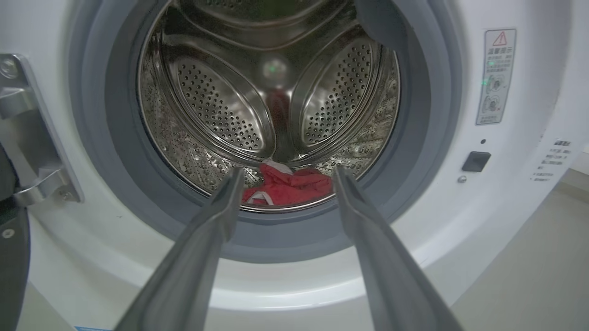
[request] Find the depth of the spot at pixel (498, 205). A rough figure will do. Write numbers in words.
[reply] twenty-four centimetres
[request] Please tell me the depth of the spot at pixel (261, 209) as seen from the camera. A rough figure will do. Write numbers in words.
[reply] thirty-seven centimetres
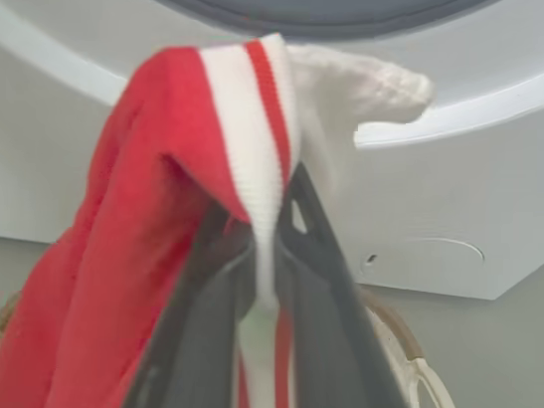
[request] Find the depth of the spot at pixel (485, 332). A rough figure will do. Write numbers in words.
[reply] fifty-five centimetres
[request] Please tell me the depth of the spot at pixel (408, 143) as seen from the camera. A rough figure will do. Write numbers in words.
[reply] thirty-four centimetres
